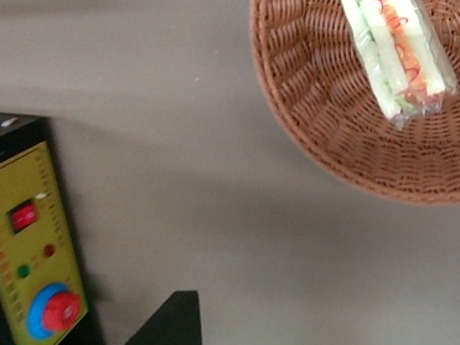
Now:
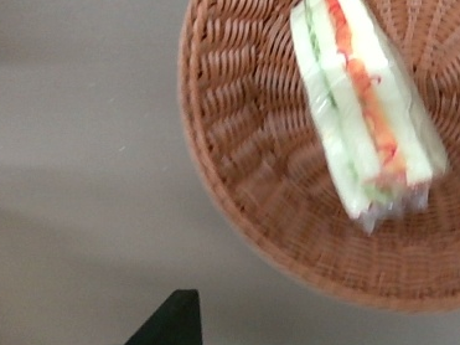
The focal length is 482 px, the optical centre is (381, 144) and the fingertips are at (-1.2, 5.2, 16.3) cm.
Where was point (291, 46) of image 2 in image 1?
out of view
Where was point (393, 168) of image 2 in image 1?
[417, 83]
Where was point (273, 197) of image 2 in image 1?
[320, 115]
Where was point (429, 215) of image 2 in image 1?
[442, 129]
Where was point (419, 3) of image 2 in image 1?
out of view
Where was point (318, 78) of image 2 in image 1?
[360, 19]
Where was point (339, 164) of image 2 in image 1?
[377, 81]
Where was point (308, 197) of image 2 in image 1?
[346, 117]
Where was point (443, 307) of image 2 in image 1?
[452, 199]
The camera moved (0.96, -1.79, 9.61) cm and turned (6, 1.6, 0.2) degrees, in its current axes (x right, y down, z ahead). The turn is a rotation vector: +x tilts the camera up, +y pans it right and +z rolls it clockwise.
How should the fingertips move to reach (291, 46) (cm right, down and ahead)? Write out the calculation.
In image 1: out of view, so can't triangulate
Estimated depth ~ 32.6 cm
Right of the camera = (x - centre x) * depth / focal length = (291 - 381) * 32.6 / 482 = -6.1 cm
Down from the camera = (y - centre y) * depth / focal length = (46 - 144) * 32.6 / 482 = -6.6 cm
From the fingertips = (right, down, depth) - fingertips = (-6.1, -6.6, 32.6) - (-1.2, 5.2, 16.3) = (-4.9, -11.8, 16.3) cm
Would the fingertips close on that exact spot? no
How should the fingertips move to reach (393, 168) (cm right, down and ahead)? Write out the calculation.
In image 1: (417, 83)
Lens distortion: small
With the camera's turn undone = (417, 83) rotated by (-6, -1.6, -0.2) degrees = (403, 134)
Shift in y = 134 - 168 = -34 px
Pixels from centre = 134 - 144 = -10 px
Depth = (focal length * move down - pixels from centre * move ahead) / shift = (482 * (-1.79) - (-10) * 9.61) / (-34) = (-862.78 - (-96.1)) / (-34) = -766.68 / (-34) = 22.5 cm
Right of the camera = (x - centre x) * depth / focal length = (393 - 381) * 22.5 / 482 = 0.6 cm
Down from the camera = (y - centre y) * depth / focal length = (168 - 144) * 22.5 / 482 = 1.1 cm
From the fingertips = (right, down, depth) - fingertips = (0.6, 1.1, 22.5) - (-1.2, 5.2, 16.3) = (1.8, -4.1, 6.2) cm
Would the fingertips close on that exact spot? no
